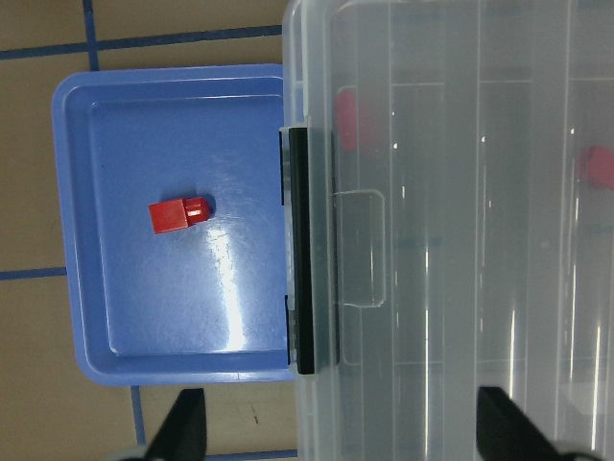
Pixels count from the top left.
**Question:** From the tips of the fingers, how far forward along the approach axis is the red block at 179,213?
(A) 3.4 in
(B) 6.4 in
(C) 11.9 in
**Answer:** C

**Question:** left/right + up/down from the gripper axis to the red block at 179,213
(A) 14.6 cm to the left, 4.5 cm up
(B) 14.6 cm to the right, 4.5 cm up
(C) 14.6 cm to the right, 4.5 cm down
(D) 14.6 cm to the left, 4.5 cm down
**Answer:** A

